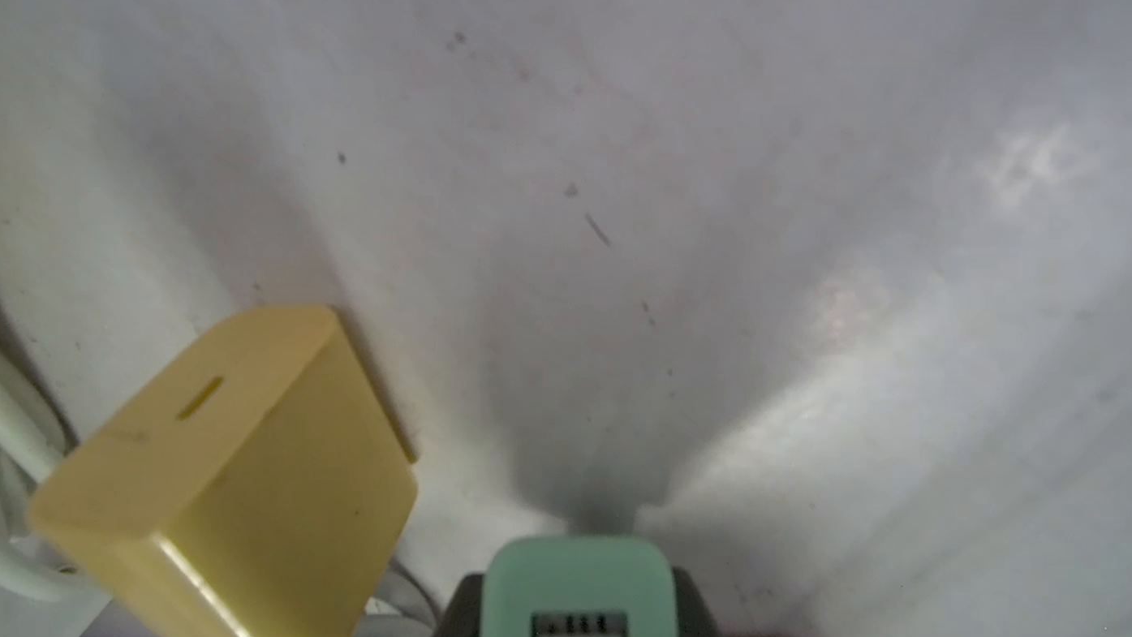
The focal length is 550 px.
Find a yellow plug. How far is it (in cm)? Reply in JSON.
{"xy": [232, 503], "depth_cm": 7.2}
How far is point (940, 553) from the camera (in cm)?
9.4
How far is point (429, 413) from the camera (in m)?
0.108
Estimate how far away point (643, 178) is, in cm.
6.9
